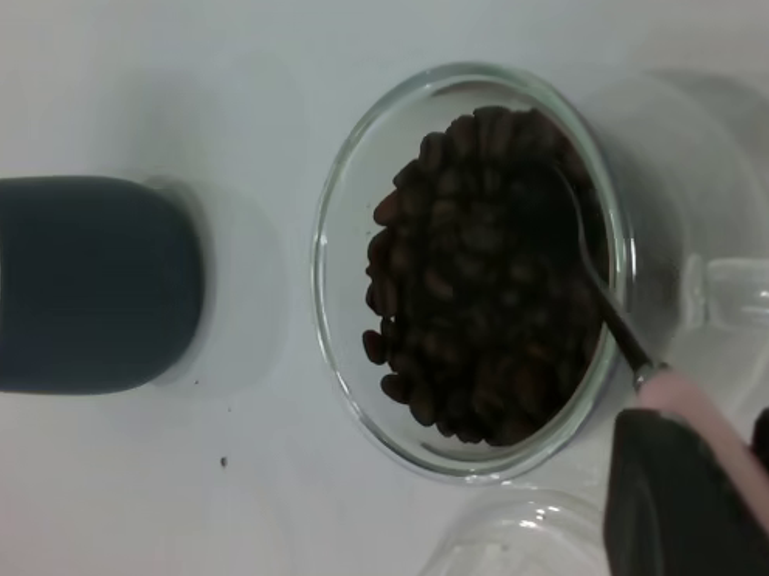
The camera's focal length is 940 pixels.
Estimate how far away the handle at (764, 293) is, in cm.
22.8
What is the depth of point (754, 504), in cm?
11.0
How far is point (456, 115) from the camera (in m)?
0.212
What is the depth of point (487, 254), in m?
0.206
